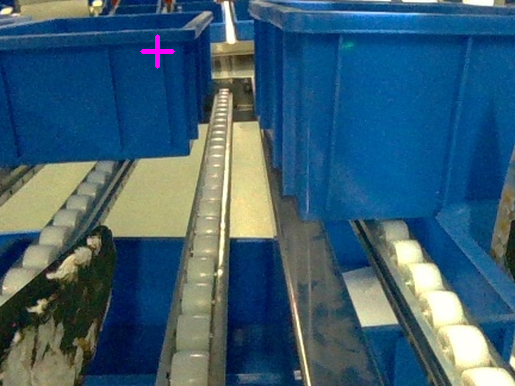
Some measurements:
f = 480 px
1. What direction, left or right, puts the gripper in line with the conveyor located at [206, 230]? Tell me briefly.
Left, that's it.
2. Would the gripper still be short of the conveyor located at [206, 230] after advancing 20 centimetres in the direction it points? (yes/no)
yes
